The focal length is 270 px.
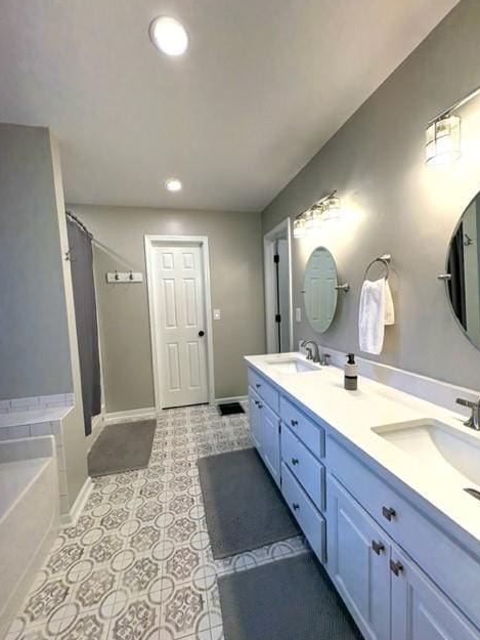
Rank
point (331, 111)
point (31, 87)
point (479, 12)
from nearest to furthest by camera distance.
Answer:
point (479, 12) → point (31, 87) → point (331, 111)

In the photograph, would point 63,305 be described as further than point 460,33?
Yes

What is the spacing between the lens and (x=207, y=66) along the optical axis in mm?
1309

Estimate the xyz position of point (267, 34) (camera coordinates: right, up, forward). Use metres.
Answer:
(0.12, 1.21, 1.16)

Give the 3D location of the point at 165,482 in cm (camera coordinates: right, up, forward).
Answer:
(-56, -121, 205)

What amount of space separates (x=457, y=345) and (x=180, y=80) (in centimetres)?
181

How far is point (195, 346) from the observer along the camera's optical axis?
138 inches

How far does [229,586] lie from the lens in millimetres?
1284

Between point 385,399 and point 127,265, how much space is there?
2.85 meters

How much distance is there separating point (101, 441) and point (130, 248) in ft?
6.73

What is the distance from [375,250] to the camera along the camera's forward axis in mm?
1597

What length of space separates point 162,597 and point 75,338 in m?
1.55

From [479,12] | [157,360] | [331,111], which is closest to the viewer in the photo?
[479,12]

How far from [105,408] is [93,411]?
586 millimetres

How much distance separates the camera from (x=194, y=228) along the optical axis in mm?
3299

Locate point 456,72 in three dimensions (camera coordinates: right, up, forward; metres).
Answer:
(0.86, 0.99, 1.09)

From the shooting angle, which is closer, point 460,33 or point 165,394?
point 460,33

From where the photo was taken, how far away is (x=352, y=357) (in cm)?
155

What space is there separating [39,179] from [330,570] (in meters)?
2.62

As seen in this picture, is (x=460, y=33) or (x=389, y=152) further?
(x=389, y=152)

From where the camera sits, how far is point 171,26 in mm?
1111

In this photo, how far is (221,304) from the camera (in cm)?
345

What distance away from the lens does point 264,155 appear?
2126 millimetres
